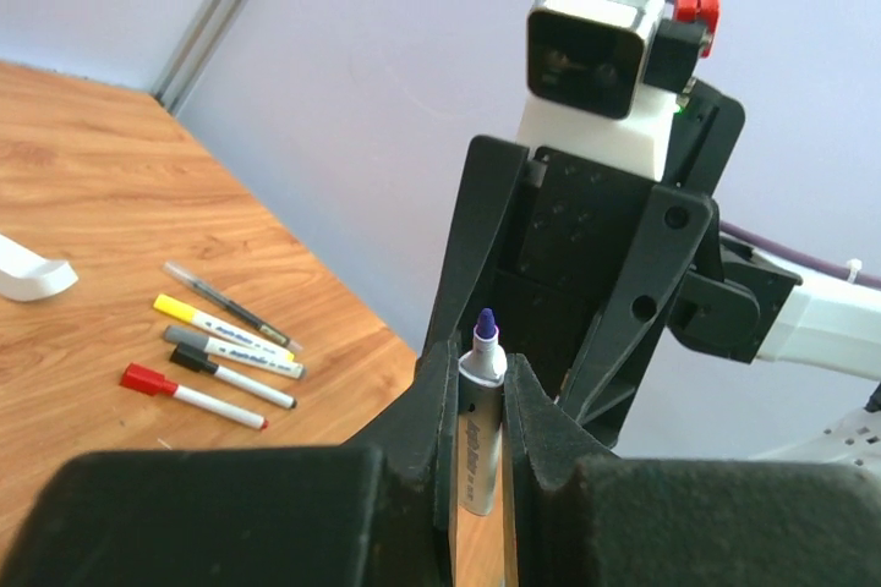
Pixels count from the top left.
fingertip-to-blue-tipped white pen at (481, 363) distance:
2.8 centimeters
